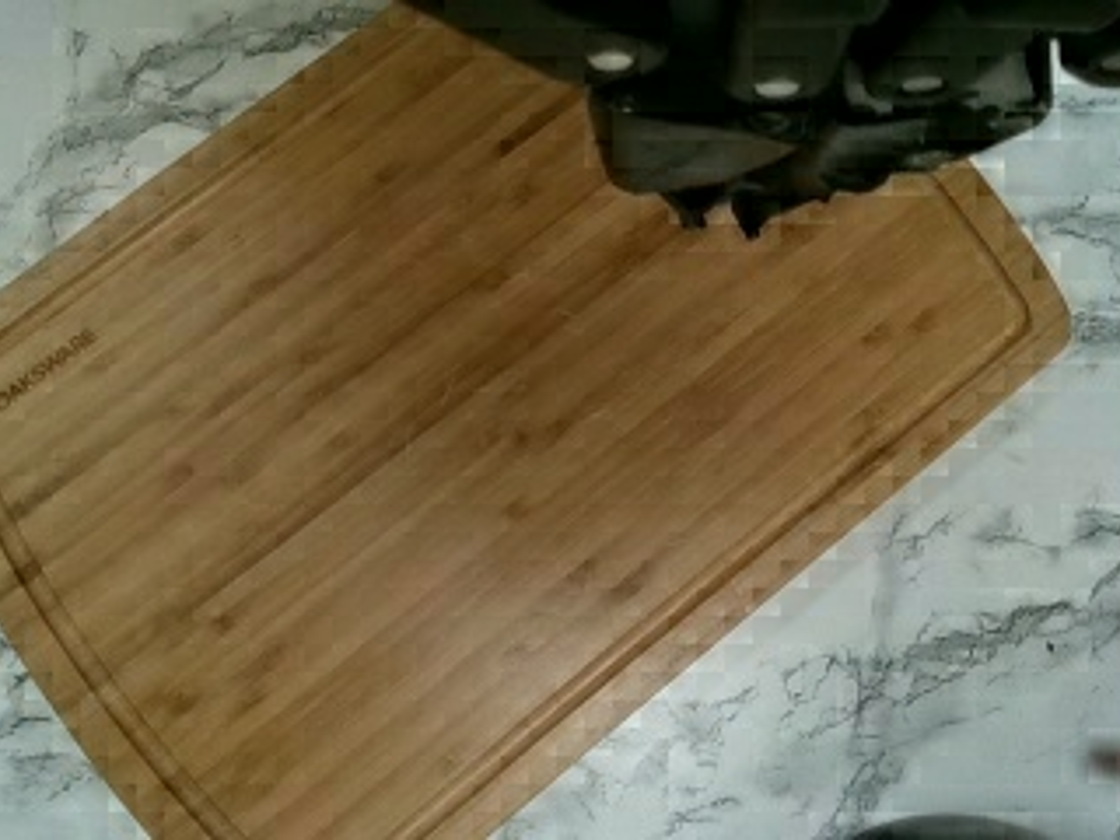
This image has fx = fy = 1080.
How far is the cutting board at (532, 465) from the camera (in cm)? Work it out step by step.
True size ~ 29.6 cm
Opposite edges: (259, 102), (683, 667)
Apparent size = sqrt((683 - 259)**2 + (667 - 102)**2) = 706 px
Distance from the camera = focal length * true size / apparent size = 1080 * 29.6 / 706 = 45.3 cm
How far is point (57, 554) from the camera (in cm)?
43.0
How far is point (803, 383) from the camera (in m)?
0.435
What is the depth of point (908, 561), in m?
0.441
